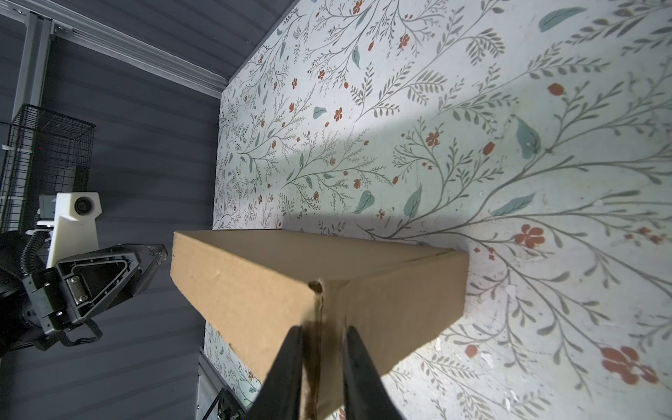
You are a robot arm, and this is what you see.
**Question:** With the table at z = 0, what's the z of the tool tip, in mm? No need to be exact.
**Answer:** About 155 mm.

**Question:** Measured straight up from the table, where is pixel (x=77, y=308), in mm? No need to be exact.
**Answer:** About 239 mm.

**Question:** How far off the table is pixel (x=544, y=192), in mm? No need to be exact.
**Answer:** About 0 mm.

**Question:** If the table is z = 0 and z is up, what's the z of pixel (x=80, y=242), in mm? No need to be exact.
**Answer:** About 246 mm.

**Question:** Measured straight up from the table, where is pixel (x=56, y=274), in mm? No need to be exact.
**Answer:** About 260 mm.

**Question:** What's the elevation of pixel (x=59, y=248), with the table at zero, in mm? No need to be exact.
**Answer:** About 262 mm.

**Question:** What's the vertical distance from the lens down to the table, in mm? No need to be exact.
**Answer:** About 221 mm.

